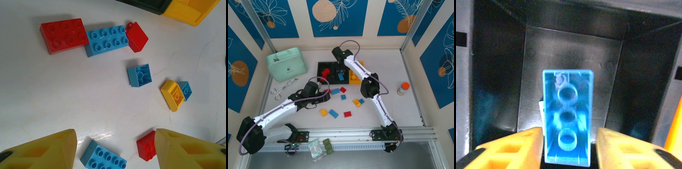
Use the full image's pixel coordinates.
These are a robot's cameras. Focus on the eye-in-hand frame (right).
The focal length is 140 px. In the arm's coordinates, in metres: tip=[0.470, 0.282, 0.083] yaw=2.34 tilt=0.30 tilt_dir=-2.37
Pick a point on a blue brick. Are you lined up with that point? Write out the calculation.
Blue brick: pixel (568, 106)
Spot straight below the gripper: (570, 133)
Gap right in the picture ~ -0.002 m
Gap up in the picture ~ 0.020 m
Picture right, in the arm's axes = (cos(yaw), sin(yaw)) = (cos(2.34), sin(2.34)) = (-0.696, 0.718)
Picture up, in the arm's axes = (-sin(yaw), cos(yaw)) = (-0.718, -0.696)
Move = gap right * picture right + gap up * picture up = -0.002 * (-0.696, 0.718) + 0.020 * (-0.718, -0.696) = (-0.013, -0.015) m
Target = tip + move = (0.470, 0.282) + (-0.013, -0.015) = (0.457, 0.267) m
Length of the move = sqrt((-0.013)**2 + (-0.015)**2) = 0.01985 m
Lined up (within 0.02 m)? 0.01985 < 0.02, so yes
